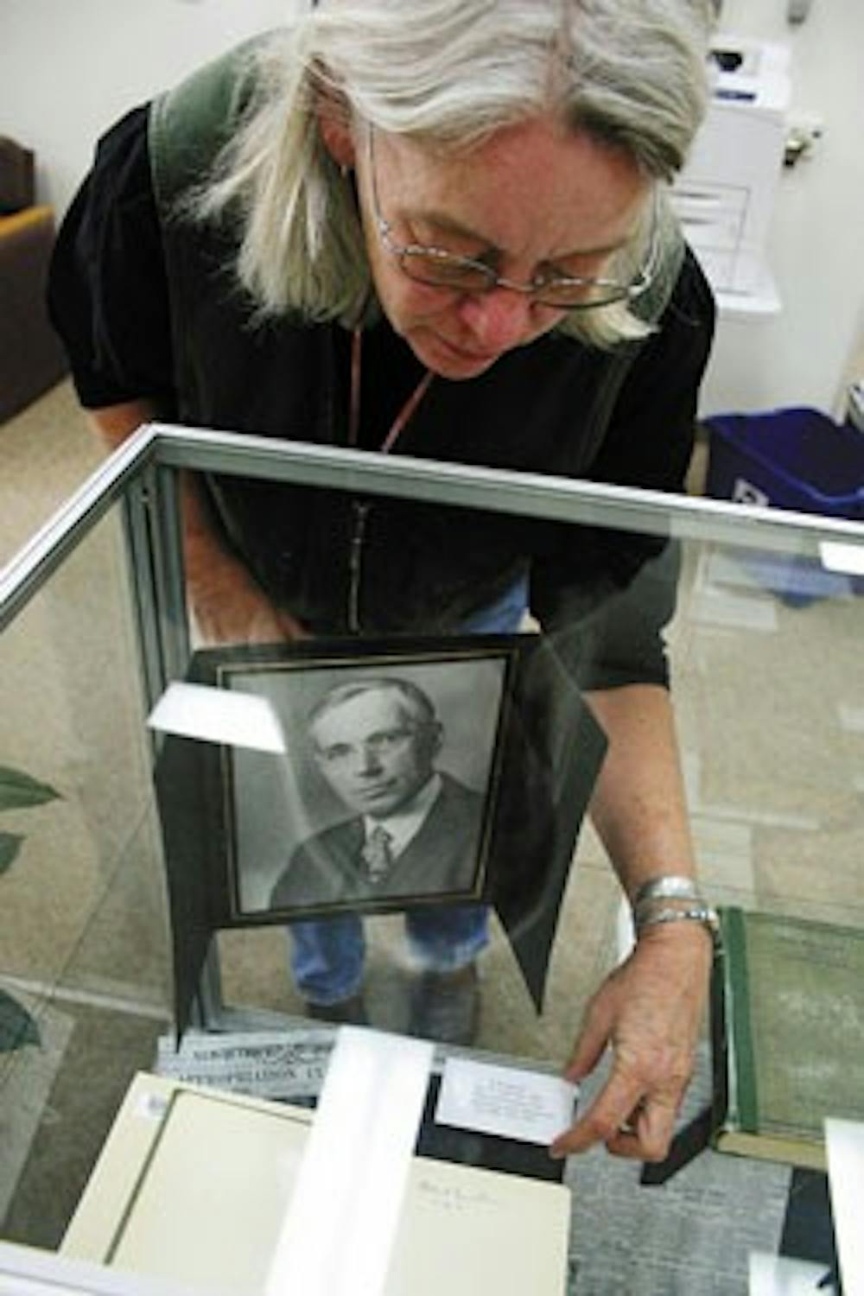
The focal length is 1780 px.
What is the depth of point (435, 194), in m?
0.93
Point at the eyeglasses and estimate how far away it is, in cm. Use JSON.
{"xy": [487, 279], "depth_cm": 96.5}
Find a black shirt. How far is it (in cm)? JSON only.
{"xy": [443, 428], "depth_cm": 114.9}
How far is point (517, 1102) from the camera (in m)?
1.13
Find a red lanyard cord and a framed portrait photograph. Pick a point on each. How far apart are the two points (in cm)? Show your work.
Red lanyard cord: at (357, 399), depth ≈ 115.8 cm
Framed portrait photograph: at (378, 790), depth ≈ 117.8 cm
Gap in the image plane ≈ 25.5 cm
Depth gap = 117.8 - 115.8 = 2.0 cm
Straight-line distance = √(gap in the image plane² + depth gap²) = √(25.5² + 2.0²) = 25.6 cm
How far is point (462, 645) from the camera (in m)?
1.13
